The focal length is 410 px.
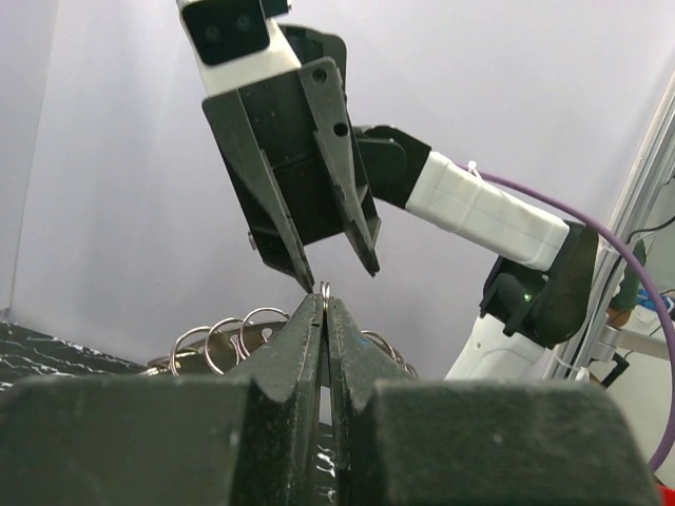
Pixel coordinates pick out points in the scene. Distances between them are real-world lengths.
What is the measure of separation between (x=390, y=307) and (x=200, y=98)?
19.67 inches

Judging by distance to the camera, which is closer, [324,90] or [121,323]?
[324,90]

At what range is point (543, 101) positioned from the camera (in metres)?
0.671

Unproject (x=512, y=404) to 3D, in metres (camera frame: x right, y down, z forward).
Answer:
(0.015, 0.012, 0.033)

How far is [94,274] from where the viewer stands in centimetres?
79.6

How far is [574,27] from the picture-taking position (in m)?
0.648

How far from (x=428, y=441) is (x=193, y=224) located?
775 mm

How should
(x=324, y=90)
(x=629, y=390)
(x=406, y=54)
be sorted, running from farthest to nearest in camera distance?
(x=629, y=390) > (x=406, y=54) > (x=324, y=90)

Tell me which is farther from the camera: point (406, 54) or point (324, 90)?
point (406, 54)

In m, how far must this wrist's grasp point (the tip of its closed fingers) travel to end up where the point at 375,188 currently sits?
0.206

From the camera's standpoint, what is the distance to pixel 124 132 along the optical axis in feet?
2.446

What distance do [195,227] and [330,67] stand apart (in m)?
0.591

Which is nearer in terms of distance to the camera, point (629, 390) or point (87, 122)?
point (87, 122)

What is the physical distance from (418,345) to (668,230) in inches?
17.77

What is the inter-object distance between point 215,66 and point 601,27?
68.9cm

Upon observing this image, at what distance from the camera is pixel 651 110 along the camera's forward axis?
2.163 ft

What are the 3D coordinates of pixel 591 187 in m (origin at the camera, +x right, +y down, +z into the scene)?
(0.439, -0.116, 0.687)

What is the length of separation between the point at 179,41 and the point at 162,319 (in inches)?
19.91

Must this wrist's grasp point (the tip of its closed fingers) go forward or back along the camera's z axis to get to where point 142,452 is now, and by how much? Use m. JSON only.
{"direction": "back", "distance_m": 0.117}

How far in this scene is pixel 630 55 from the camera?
25.50 inches

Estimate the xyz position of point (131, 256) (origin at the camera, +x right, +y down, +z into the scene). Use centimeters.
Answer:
(-37.7, 0.1, 78.0)

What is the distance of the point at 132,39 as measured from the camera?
2.350 ft

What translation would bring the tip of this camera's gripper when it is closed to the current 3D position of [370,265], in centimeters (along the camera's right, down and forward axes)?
(2.1, -1.4, 4.6)

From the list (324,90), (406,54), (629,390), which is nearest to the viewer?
(324,90)

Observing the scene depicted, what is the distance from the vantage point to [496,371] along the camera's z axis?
1.430 feet

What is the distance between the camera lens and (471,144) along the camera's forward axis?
692 mm

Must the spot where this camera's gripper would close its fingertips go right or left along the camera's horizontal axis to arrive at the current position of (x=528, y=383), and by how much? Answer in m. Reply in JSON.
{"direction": "right", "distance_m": 0.018}
